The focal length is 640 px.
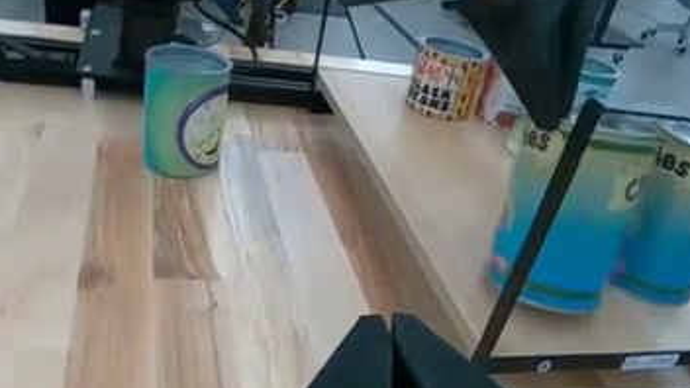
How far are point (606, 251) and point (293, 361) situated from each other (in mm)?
186

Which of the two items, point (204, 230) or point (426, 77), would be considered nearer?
point (204, 230)

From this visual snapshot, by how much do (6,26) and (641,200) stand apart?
0.656 m

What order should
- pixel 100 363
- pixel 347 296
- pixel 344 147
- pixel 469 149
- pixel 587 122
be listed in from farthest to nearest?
pixel 344 147 → pixel 469 149 → pixel 347 296 → pixel 100 363 → pixel 587 122

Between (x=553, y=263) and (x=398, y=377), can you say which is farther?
(x=553, y=263)

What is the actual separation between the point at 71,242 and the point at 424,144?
0.290 metres

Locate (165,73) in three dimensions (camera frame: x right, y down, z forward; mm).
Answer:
(-131, -87, 461)

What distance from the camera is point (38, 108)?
0.553 m

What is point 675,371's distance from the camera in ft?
1.300

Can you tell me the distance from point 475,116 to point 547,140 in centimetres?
28.0

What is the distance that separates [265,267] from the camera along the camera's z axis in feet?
1.374

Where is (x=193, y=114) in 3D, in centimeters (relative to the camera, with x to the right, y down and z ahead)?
(-11.4, -5.9, 47.3)

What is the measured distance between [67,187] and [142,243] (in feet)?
0.292

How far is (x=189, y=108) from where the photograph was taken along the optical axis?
470 millimetres

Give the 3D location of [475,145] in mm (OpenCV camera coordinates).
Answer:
(113, -41, 556)

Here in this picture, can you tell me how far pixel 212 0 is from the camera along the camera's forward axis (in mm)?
609

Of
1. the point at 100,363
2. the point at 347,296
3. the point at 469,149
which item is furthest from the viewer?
the point at 469,149

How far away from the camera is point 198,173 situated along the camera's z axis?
1.639ft

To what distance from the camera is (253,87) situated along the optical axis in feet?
2.147

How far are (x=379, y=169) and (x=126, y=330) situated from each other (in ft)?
0.726

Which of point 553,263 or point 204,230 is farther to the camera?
point 204,230

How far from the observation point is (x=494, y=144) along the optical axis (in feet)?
1.867

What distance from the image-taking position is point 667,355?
35.3cm
